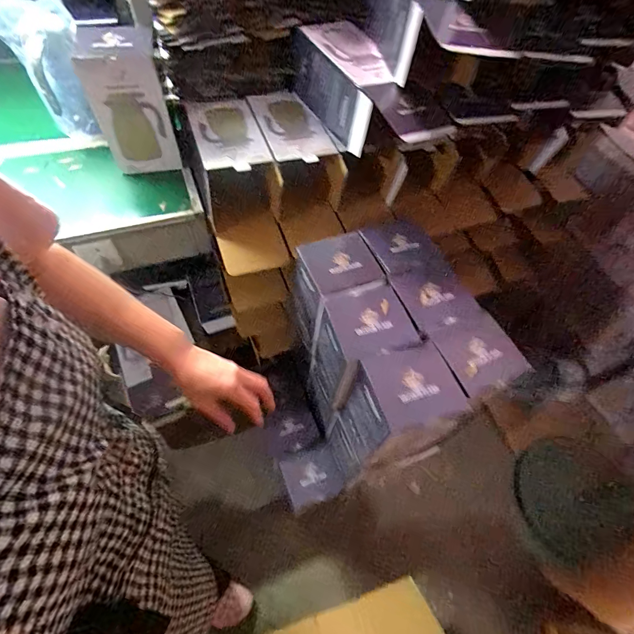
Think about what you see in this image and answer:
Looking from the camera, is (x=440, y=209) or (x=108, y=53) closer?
(x=108, y=53)

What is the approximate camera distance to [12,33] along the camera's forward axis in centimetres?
85.8

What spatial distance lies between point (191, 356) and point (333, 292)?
422 mm

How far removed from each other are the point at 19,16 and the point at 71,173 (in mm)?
345

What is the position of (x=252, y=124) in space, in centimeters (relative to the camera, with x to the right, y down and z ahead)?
(-16.7, -49.6, 93.2)

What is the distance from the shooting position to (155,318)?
1.535 ft

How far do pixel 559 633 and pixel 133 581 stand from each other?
1.250 meters

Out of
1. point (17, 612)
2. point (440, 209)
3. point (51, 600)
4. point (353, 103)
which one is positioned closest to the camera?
point (17, 612)

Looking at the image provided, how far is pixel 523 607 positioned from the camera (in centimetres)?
112.1

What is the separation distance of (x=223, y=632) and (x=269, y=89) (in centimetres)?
155.9

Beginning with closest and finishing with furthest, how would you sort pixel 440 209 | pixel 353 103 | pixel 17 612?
pixel 17 612, pixel 353 103, pixel 440 209

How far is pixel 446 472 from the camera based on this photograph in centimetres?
147.5

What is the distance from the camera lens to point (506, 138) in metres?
0.895

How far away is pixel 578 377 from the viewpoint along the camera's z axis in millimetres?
1293

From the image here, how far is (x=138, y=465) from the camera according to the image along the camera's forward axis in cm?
43.6

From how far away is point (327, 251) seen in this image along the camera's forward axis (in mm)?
856

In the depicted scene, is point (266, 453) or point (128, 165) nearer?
point (128, 165)

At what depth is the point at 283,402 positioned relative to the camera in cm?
119.8

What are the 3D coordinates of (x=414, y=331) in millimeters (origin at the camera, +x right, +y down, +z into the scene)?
(206, 31, 762)

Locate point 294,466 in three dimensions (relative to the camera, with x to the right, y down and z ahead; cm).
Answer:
(-6.9, 46.9, 113.3)

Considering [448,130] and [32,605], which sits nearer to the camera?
[32,605]

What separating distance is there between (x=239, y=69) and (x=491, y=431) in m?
1.551

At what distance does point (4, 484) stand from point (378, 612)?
123.6cm
